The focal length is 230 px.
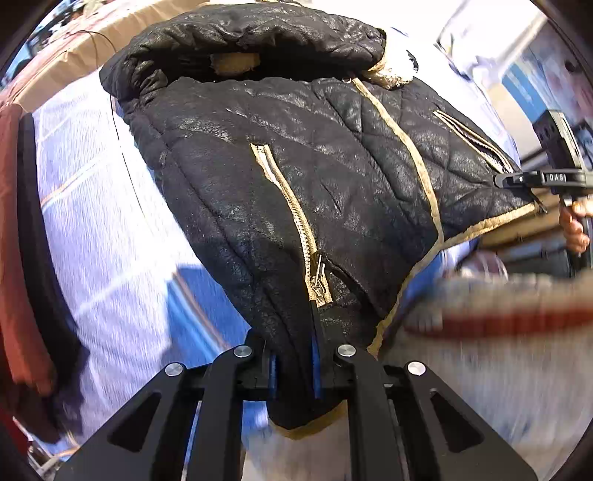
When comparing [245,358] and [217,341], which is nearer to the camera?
[245,358]

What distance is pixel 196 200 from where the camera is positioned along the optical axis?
0.099 meters

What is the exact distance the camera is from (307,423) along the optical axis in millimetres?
90

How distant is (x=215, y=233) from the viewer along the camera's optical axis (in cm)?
9.1

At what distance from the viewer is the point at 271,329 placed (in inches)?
3.13

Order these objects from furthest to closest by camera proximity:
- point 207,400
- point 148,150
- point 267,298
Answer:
point 148,150, point 267,298, point 207,400

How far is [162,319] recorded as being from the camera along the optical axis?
0.181 meters

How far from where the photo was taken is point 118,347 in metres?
0.162

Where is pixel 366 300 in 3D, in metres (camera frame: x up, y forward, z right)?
(-0.036, 0.143, 0.047)

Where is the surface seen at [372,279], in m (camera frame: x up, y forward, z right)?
(-0.022, 0.145, 0.052)

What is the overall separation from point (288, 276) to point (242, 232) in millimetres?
26

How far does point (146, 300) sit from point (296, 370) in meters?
0.176

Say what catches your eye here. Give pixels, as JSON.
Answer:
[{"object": "jacket", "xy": [315, 178]}]

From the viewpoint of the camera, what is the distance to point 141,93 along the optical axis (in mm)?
186

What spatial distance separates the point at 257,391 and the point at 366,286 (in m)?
0.101

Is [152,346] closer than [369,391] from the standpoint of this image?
No

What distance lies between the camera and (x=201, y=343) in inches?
7.26
